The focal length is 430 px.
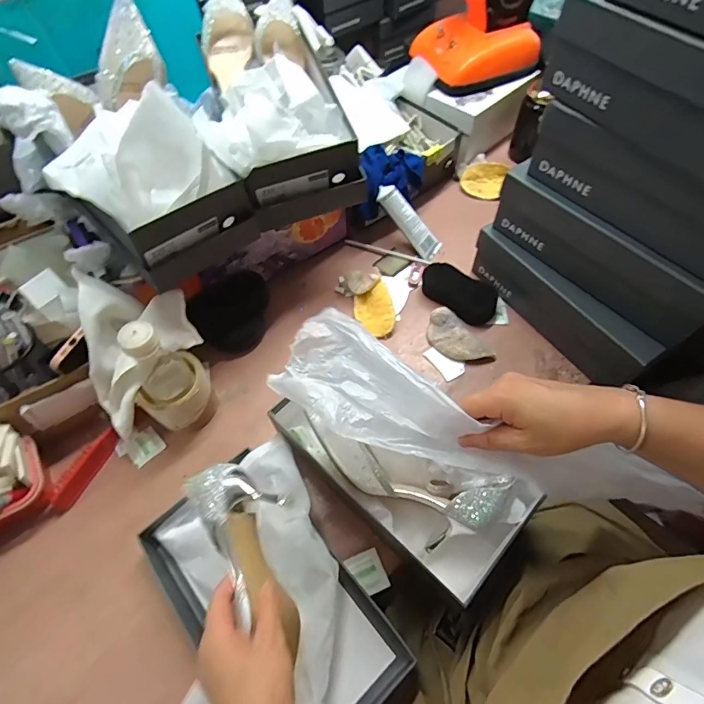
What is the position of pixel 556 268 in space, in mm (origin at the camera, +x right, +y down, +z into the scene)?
(288, -117, 608)

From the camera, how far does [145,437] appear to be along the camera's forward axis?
60.4 cm

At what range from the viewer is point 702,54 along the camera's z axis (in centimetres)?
36.8

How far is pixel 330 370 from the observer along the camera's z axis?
41.2 cm

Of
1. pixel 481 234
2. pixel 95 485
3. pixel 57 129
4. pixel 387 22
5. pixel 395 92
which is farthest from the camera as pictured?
pixel 387 22

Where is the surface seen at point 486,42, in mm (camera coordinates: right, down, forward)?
(251, -578, 804)

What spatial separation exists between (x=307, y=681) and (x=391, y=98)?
0.92m

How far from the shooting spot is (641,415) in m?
0.33

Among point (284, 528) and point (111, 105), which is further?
point (111, 105)

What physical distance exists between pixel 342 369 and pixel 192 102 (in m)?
0.59

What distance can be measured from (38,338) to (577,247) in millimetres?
752

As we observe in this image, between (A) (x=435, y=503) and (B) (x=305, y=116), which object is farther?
(B) (x=305, y=116)

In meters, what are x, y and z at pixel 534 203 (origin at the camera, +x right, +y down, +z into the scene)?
(0.243, -0.198, 0.575)

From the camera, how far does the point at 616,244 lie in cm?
51.5

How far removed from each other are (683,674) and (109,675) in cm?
53.5

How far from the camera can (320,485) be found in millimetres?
552

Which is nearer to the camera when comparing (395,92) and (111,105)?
(111,105)

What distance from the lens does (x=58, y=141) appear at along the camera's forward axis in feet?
1.74

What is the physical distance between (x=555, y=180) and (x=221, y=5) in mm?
525

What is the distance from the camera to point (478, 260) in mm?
710

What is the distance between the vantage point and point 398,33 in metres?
1.06

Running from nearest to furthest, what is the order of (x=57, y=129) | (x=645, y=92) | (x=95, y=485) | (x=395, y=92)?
(x=645, y=92), (x=57, y=129), (x=95, y=485), (x=395, y=92)

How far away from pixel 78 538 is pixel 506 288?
27.43 inches
